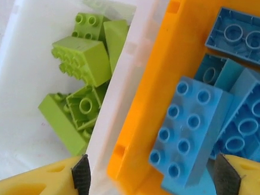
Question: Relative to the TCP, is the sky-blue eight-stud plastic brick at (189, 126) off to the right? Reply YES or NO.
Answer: YES.

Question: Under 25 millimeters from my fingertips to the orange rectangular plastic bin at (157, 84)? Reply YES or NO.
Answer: NO.

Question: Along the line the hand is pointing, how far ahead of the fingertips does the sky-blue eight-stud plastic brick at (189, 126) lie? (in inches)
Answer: 1.8 inches along the approach axis.

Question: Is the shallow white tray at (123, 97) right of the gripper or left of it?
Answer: Left for the shallow white tray at (123, 97).

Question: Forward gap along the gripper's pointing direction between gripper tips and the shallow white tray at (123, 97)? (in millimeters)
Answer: That'd be 53 millimeters.

